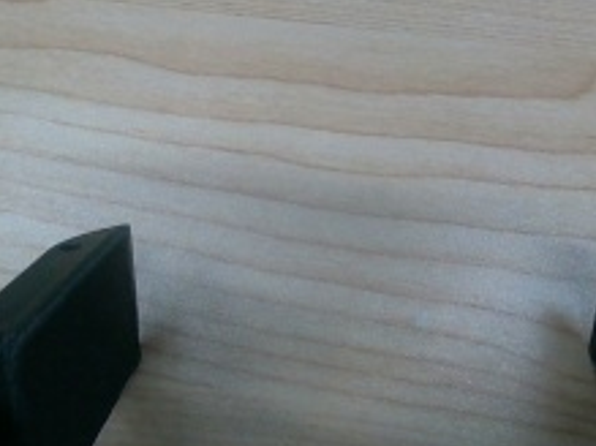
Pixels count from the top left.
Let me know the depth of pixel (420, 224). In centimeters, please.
It's 12.7 centimeters away.

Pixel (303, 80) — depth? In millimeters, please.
Looks like 143 millimeters.

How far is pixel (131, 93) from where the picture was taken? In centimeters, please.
The depth is 14.3 centimeters.

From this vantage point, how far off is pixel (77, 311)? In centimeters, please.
About 7.7 centimeters.

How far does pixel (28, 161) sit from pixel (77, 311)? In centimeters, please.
Roughly 7.4 centimeters.

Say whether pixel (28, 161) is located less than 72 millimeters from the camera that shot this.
Nope.

